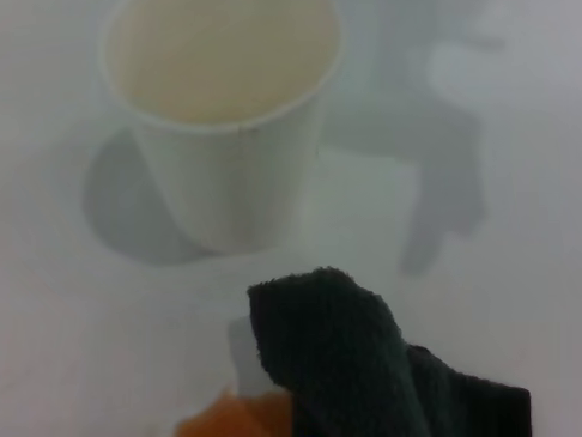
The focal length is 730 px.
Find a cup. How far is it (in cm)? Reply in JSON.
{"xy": [226, 138], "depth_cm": 19.3}
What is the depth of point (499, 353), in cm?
23.0
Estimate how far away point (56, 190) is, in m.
0.280
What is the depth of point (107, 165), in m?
0.286
